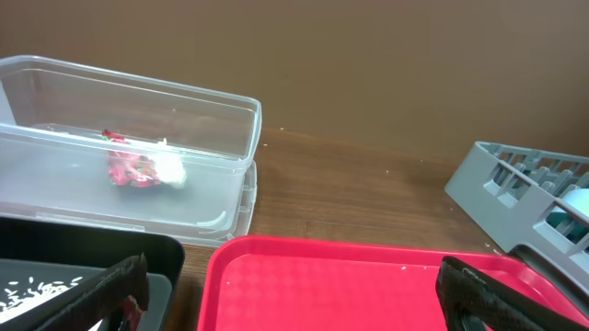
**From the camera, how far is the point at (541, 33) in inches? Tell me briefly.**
It's roughly 21.7 inches from the lens.

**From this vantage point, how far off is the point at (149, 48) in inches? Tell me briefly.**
Close to 20.6 inches.

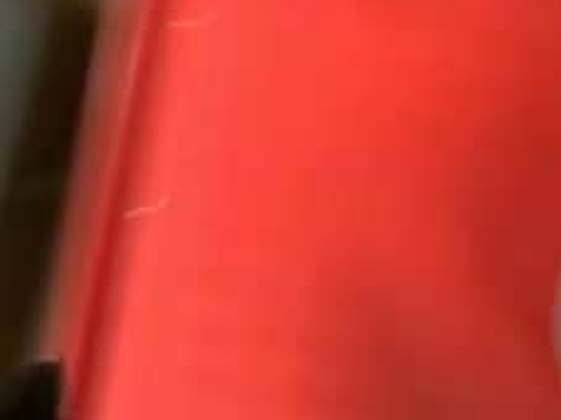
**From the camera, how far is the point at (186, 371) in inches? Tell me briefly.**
It's roughly 10.9 inches from the lens.

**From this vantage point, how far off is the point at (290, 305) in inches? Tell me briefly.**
Close to 10.9 inches.

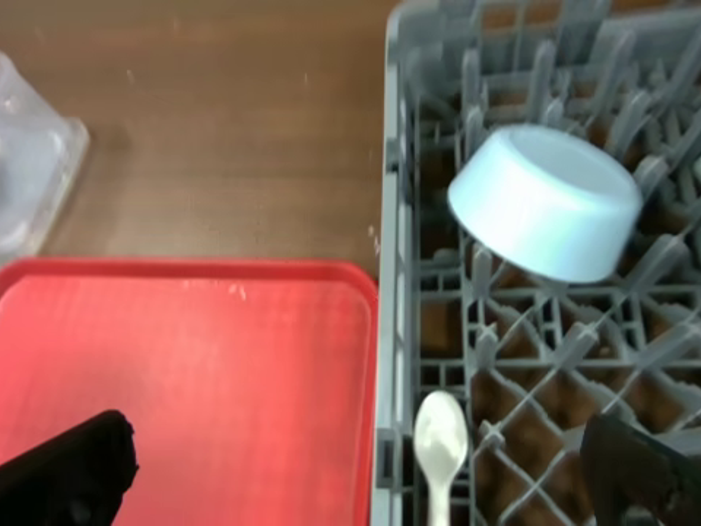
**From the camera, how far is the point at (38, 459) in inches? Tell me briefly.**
It's roughly 2.8 inches from the lens.

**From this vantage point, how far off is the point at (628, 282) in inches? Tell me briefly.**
Close to 12.9 inches.

